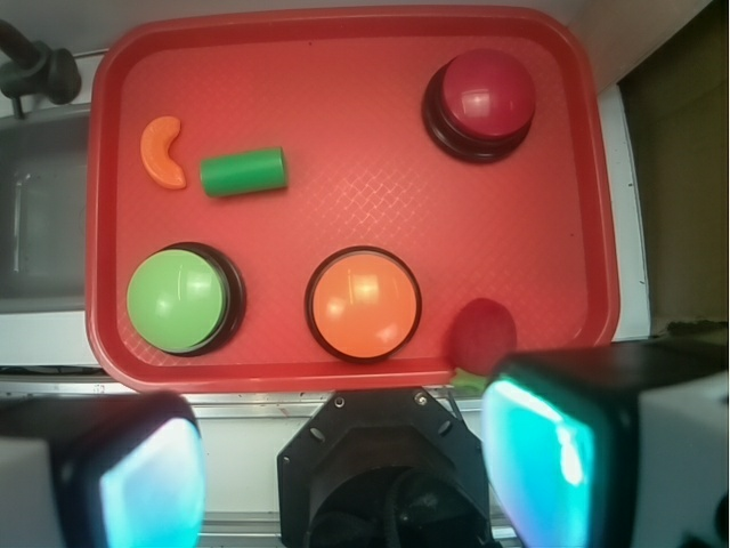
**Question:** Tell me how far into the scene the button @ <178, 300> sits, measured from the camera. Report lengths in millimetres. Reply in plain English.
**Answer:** Somewhere near 259 mm.

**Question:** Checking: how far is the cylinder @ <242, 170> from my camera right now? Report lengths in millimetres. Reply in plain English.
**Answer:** It's 273 mm away.

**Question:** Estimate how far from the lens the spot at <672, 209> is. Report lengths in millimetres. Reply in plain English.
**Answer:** The camera is 282 mm from the spot at <672, 209>.

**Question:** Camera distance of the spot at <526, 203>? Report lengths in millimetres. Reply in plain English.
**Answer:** That's 302 mm.

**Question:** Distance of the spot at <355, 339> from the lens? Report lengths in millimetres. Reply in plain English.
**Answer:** It's about 265 mm away.

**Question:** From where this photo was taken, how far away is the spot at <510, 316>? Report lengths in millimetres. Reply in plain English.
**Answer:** 276 mm from the camera.

